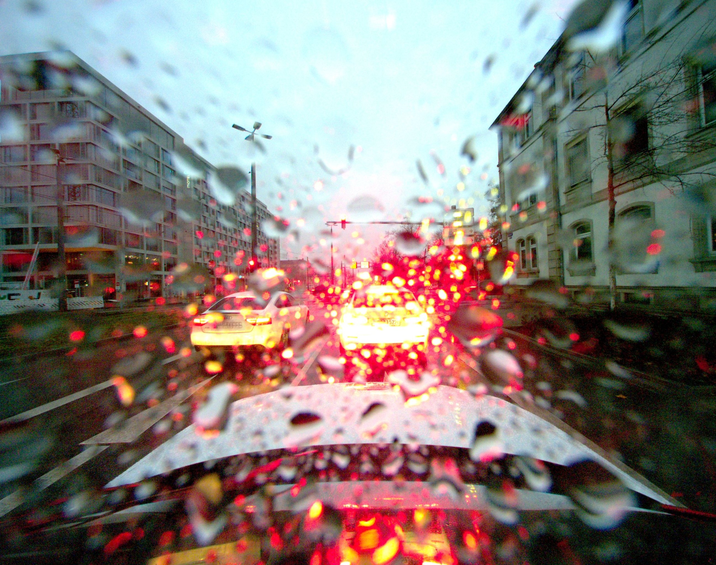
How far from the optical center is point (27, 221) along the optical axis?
40.3 metres

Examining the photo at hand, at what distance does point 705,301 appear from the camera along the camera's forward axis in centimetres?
761

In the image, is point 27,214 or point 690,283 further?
point 27,214

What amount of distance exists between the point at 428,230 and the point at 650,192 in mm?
9470

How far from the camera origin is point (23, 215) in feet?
133

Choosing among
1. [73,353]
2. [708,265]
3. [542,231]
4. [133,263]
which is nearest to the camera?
[73,353]

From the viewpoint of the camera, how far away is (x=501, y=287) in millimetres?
24198

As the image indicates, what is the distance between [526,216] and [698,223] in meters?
8.22

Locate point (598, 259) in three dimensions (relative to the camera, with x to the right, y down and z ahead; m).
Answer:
(9.80, -0.90, 11.14)

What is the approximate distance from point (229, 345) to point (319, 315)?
6.19 ft

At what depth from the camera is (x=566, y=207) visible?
41.7ft

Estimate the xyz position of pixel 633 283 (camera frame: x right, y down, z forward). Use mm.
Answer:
(9818, 88, 9720)

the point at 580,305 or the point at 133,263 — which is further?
the point at 133,263

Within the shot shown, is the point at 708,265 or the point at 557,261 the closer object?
the point at 708,265

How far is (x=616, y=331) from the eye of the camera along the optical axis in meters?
5.80

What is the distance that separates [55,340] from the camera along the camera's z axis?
25.6 ft

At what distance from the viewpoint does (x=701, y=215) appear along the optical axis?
7753mm

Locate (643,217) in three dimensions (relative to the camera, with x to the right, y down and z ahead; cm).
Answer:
(971, -216, 929)

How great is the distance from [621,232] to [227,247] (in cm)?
7971

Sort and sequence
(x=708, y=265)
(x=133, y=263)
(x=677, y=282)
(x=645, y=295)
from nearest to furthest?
(x=708, y=265) < (x=677, y=282) < (x=645, y=295) < (x=133, y=263)

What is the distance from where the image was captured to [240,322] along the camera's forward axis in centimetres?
527

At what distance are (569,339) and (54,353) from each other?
11.8 metres

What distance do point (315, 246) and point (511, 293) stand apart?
36719mm
